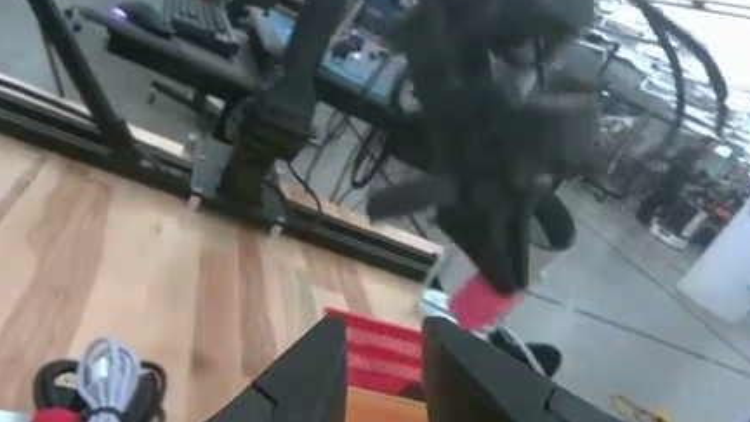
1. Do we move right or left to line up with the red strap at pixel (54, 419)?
Looks like left.
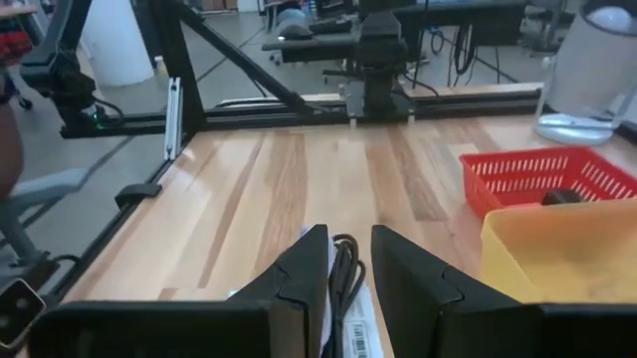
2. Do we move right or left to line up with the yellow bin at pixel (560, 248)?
Looks like right.
